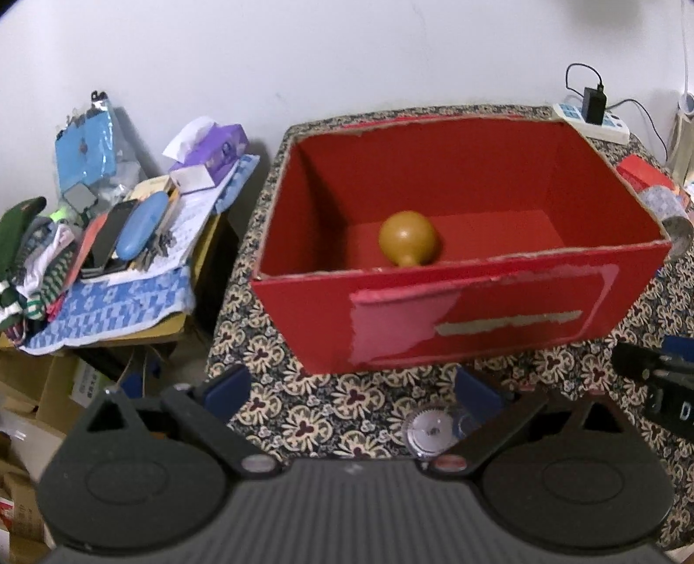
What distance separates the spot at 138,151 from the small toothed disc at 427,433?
Close to 0.870m.
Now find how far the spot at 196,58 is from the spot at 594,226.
Straight line: 0.741m.
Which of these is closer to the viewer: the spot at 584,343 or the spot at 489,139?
The spot at 584,343 is nearer.
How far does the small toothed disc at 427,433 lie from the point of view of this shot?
Somewhere near 0.222m.
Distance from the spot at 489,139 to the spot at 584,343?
My estimate is 0.223m.
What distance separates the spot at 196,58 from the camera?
That's 0.508m.
